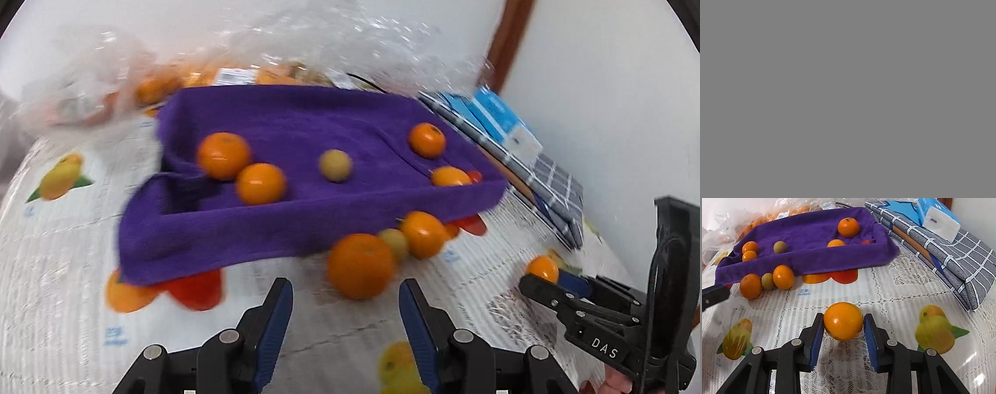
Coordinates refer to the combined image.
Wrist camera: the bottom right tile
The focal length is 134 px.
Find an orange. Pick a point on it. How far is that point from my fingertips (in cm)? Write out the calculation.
Where the fingertips would meet: pixel (845, 319), depth ~ 12.9 cm
Orange: pixel (843, 324), depth ~ 10.0 cm
Forward = object depth - fingertip depth = 10.0 - 12.9 = -2.9 cm
Right of the fingertips ~ -0.2 cm
Down from the fingertips ~ -0.5 cm
Total distance = sqrt(forward**2 + right**2 + down**2) = sqrt((-2.9)**2 + (-0.2)**2 + (-0.5)**2) = 2.9 cm
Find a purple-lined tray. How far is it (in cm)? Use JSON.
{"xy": [806, 259], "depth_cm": 18.0}
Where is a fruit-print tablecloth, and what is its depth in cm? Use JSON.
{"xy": [896, 287], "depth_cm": 16.6}
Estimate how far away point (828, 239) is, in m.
0.247
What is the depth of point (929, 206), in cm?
19.6
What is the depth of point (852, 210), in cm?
30.7
